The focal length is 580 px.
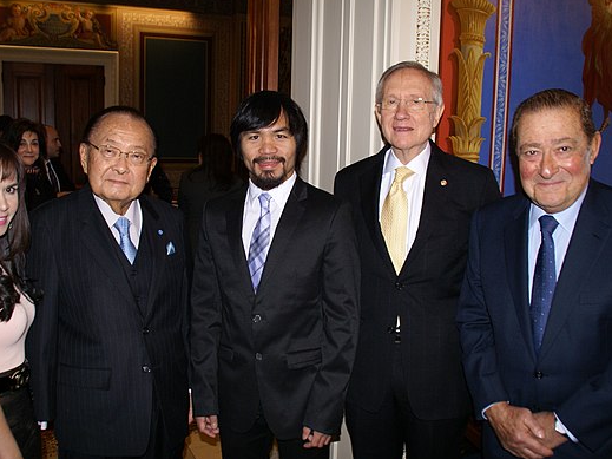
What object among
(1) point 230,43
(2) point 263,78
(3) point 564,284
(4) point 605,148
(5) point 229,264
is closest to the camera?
(3) point 564,284

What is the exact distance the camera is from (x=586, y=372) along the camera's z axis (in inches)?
70.4

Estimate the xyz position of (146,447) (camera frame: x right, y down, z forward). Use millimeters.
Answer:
(-556, 762, 1999)

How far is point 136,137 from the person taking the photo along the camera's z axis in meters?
2.01

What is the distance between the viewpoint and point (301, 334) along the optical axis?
207 cm

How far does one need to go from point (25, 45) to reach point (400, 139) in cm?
886

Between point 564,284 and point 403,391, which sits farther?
point 403,391

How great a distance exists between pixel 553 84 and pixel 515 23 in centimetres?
35

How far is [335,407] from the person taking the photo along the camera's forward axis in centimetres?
205

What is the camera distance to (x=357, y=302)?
6.83ft

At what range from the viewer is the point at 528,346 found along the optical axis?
1.85 meters

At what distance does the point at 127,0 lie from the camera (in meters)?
9.49

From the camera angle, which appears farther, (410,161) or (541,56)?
(541,56)

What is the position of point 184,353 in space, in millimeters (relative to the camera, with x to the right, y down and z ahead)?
(-460, 468, 2176)

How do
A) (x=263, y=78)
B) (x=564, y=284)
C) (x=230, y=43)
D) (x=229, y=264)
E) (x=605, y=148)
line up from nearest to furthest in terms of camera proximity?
(x=564, y=284) → (x=229, y=264) → (x=605, y=148) → (x=263, y=78) → (x=230, y=43)

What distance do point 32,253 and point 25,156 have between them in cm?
213

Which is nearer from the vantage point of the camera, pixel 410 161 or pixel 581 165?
pixel 581 165

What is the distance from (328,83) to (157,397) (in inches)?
73.8

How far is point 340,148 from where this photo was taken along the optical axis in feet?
9.92

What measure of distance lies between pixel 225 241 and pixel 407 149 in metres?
0.76

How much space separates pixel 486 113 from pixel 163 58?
26.3 feet

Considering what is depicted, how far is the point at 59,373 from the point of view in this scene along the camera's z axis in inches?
75.5

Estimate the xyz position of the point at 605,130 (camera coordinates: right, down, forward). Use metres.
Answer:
(1.39, -0.46, 2.79)
